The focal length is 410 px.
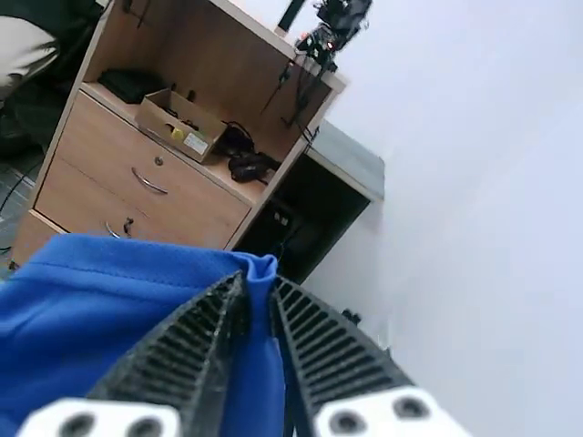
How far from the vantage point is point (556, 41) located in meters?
1.43

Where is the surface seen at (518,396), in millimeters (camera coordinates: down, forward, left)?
(304, 685, -385)

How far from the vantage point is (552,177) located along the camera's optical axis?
1130 mm

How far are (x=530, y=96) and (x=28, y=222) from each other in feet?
5.40

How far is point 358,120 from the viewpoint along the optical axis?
167.7cm

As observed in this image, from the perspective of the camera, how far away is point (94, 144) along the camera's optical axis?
35.33 inches

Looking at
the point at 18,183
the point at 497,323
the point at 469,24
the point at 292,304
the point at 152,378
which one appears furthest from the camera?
the point at 469,24

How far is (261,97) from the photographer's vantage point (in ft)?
3.29

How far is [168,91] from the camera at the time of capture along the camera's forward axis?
0.95 m

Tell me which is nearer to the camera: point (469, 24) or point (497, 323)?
point (497, 323)

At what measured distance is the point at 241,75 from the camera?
98.3cm

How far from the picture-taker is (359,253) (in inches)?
55.23

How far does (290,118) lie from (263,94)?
8.6cm

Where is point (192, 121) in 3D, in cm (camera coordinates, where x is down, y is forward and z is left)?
(-21.8, 98.8, 22.3)

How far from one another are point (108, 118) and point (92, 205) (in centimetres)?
22.1

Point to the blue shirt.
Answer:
(110,309)

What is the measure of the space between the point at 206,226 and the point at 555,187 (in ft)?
2.96

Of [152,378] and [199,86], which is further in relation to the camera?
[199,86]
